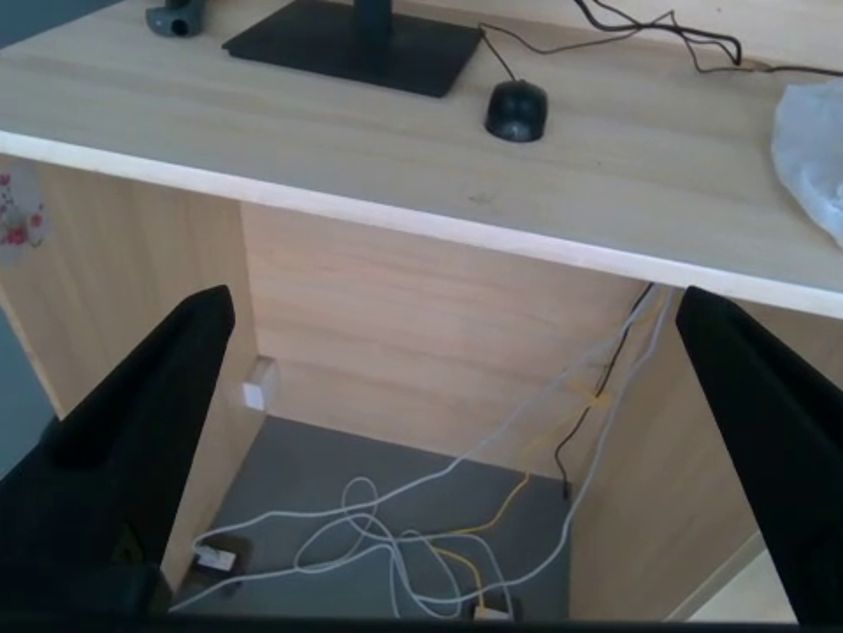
The real-world width of the black mouse is close to 2 inches.
